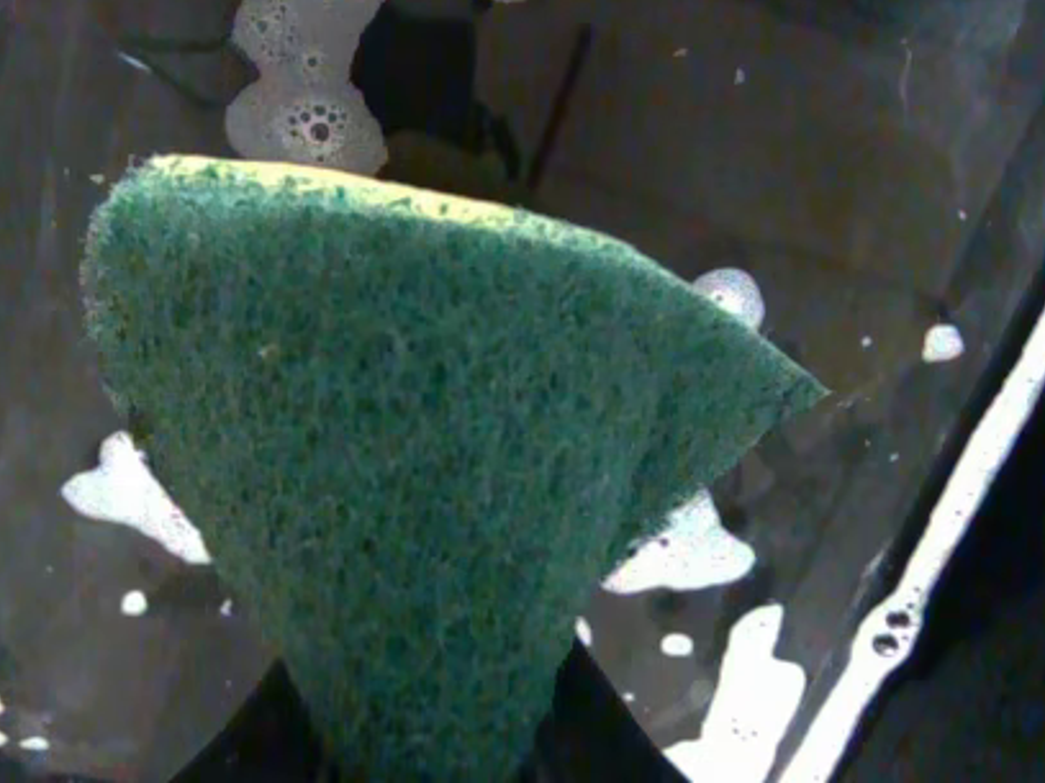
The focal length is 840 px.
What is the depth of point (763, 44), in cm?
12.4
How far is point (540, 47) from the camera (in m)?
0.121
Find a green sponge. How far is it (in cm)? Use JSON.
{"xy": [435, 394], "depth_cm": 6.6}
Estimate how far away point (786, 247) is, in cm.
13.2
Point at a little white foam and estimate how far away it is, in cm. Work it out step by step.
Position in the image: (114, 491)
Endpoints: (97, 467), (193, 564)
Span in the image = sqrt((193 - 97)^2 + (564 - 467)^2) = 136 px
Real span: about 2.2 cm
Depth = focal length * real span / span in the image = 840 * 2.2 / 136 = 13.6 cm
